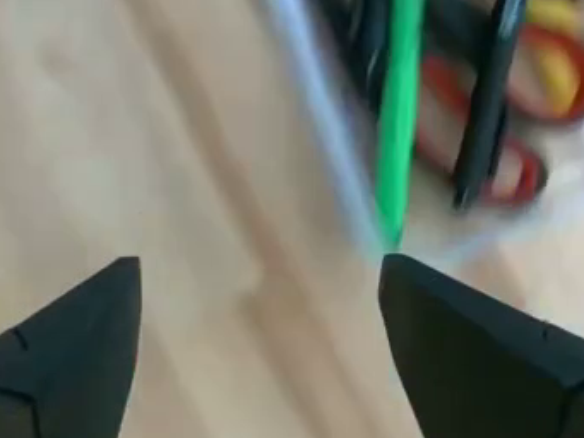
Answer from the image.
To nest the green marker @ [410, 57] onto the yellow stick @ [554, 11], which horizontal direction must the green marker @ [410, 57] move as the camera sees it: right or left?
right
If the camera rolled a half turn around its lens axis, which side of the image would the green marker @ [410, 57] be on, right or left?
left
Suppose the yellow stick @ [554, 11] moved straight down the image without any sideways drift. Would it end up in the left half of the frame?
no
